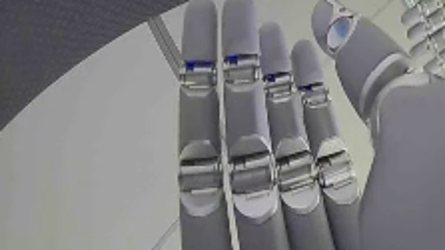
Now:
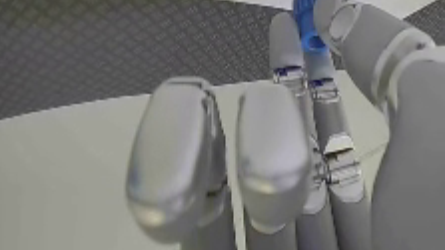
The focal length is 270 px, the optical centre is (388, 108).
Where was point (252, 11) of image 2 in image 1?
out of view
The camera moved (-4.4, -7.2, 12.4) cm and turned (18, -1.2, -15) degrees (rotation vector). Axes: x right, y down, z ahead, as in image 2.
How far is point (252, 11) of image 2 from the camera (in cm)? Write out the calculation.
In image 1: out of view, so can't triangulate
Estimated depth ≈ 15.8 cm
